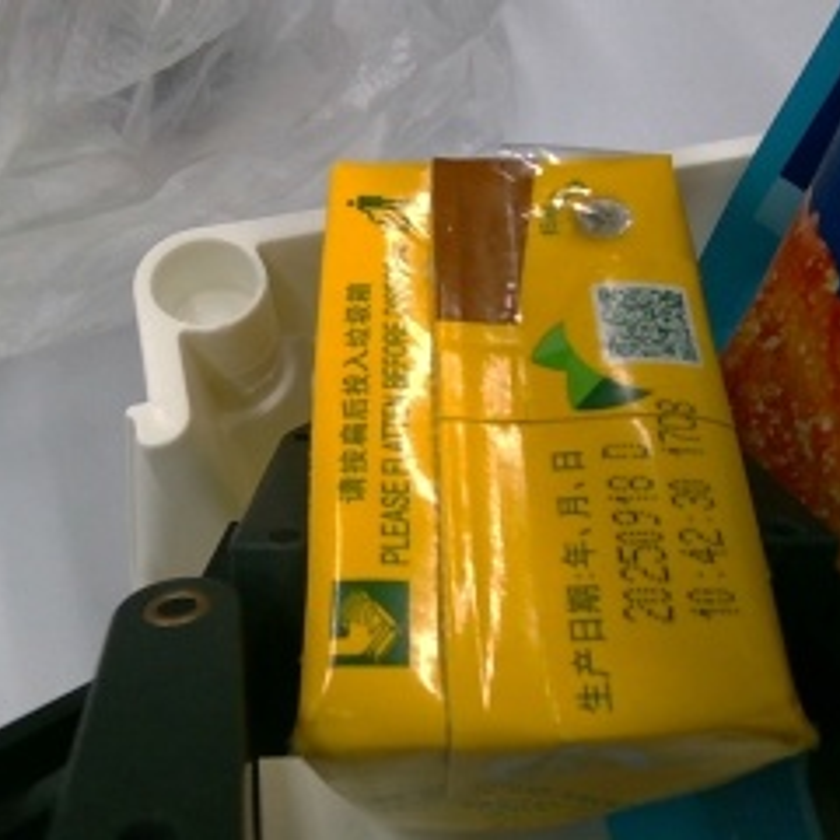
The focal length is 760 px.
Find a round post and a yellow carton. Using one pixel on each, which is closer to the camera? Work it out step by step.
Round post: pixel (208, 306), depth ≈ 11.4 cm
Yellow carton: pixel (551, 488), depth ≈ 7.2 cm
Comparison: 7.2 < 11.4
Closer: yellow carton
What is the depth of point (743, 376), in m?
0.099
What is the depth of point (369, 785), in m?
0.073
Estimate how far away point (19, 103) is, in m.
0.118
